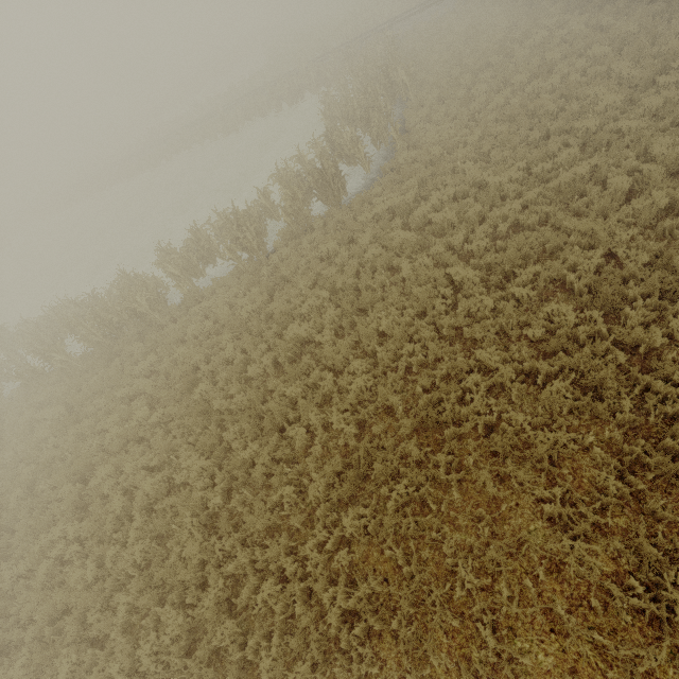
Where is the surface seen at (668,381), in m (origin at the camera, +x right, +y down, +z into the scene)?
(5.72, 0.73, 5.90)

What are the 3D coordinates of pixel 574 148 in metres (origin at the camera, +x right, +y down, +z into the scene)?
(7.17, -5.84, 10.35)

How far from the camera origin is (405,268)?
974cm

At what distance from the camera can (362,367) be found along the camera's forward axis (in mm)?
8562

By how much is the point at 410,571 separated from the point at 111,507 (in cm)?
792

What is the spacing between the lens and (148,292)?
47.0 feet

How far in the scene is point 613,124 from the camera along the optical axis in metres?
9.99

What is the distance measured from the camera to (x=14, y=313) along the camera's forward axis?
27047mm

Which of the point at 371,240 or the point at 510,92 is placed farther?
the point at 510,92

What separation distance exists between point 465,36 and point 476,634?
25.7 m

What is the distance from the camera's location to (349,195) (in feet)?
48.7

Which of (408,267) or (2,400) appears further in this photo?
(2,400)

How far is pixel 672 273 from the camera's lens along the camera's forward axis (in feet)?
23.2

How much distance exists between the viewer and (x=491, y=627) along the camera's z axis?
16.5ft

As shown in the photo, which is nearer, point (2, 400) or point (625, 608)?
point (625, 608)

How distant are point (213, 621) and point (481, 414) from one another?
6.61m

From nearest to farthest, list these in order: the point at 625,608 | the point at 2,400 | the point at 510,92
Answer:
the point at 625,608, the point at 510,92, the point at 2,400

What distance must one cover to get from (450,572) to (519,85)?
16.9 meters

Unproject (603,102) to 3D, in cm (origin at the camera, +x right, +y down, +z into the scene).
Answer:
(797, -716, 1026)

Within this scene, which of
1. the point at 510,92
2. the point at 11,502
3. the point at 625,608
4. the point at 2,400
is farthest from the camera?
the point at 2,400

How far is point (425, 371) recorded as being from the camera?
797 cm
